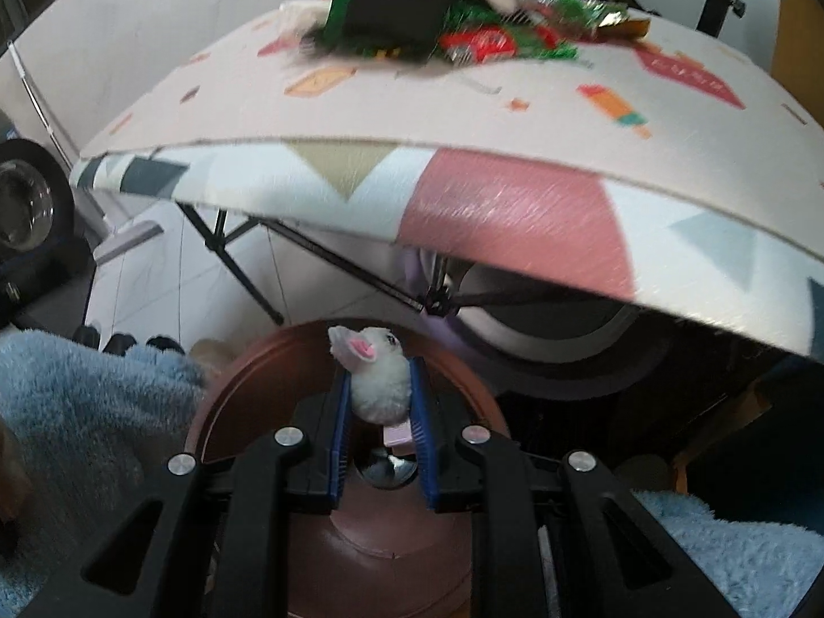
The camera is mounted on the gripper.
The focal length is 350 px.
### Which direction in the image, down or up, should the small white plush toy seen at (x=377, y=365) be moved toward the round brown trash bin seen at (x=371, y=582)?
down

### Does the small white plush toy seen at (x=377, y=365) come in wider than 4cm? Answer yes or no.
no

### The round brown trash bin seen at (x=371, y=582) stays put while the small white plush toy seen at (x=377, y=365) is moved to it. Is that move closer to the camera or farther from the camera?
farther

